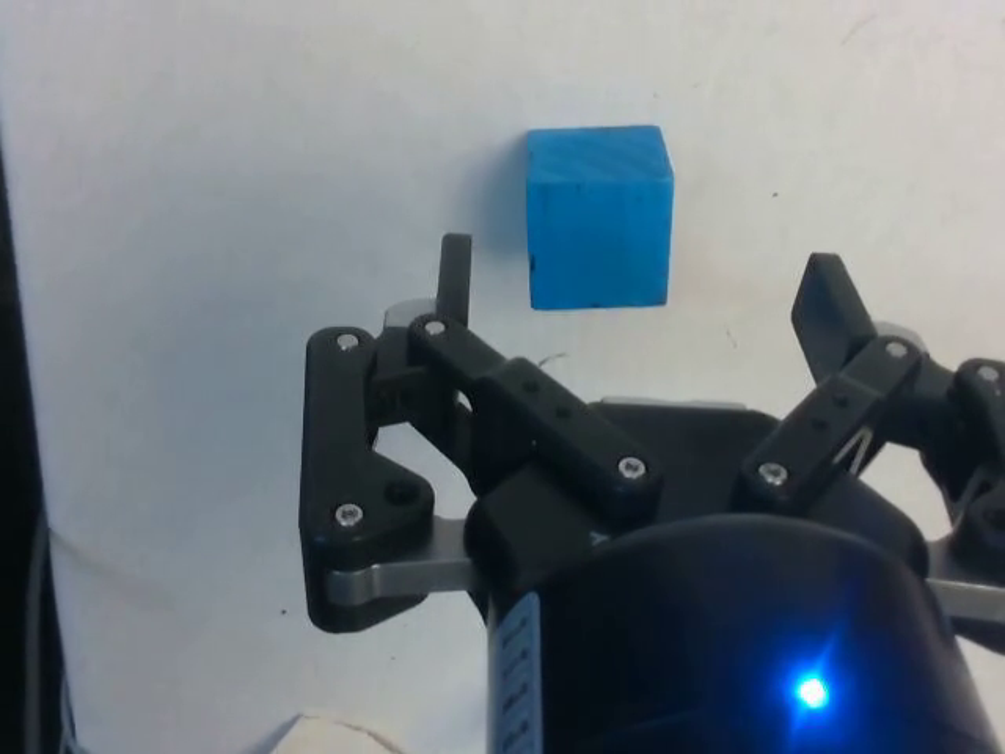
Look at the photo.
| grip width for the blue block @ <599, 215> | 4.9 cm |
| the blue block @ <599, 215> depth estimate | 32.3 cm |
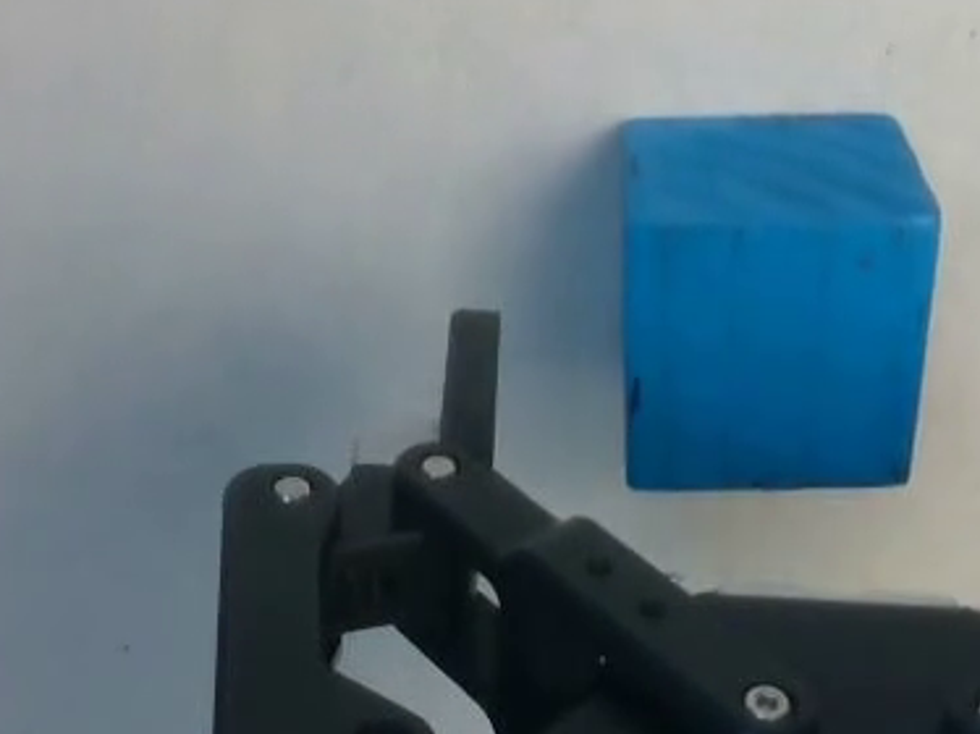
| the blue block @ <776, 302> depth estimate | 25.6 cm |
